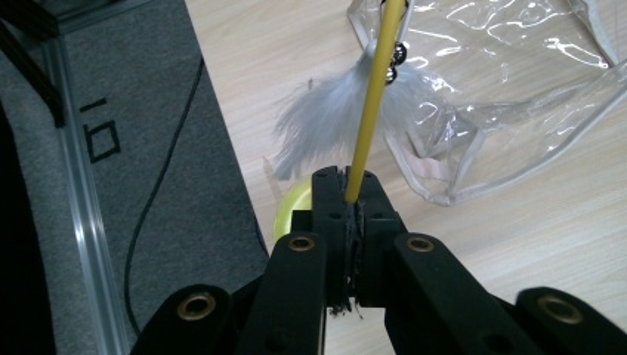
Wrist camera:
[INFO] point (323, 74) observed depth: 15.2 in.
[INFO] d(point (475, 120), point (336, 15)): 8.3 in.
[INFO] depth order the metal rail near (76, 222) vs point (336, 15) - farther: The metal rail near (76, 222).
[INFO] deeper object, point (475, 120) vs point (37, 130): Point (37, 130).
